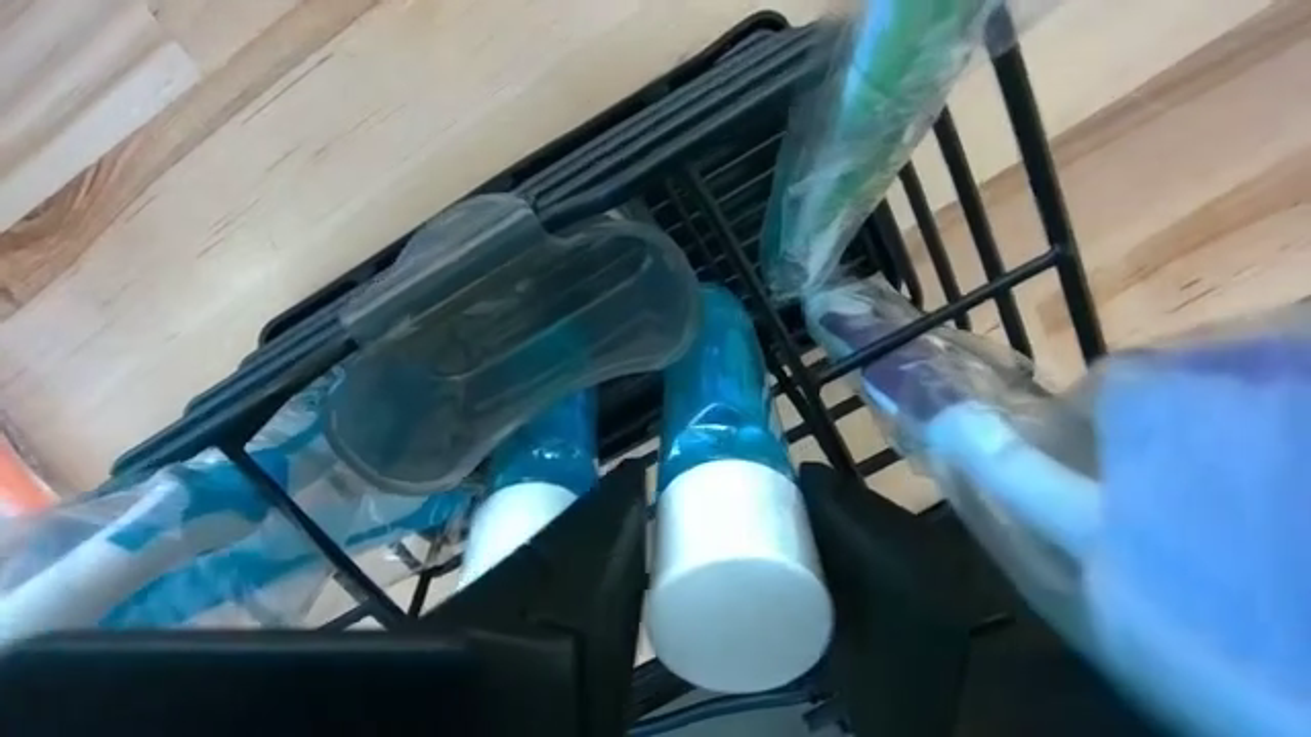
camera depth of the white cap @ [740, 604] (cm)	7.8
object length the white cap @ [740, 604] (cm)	2.8
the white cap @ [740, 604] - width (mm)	20
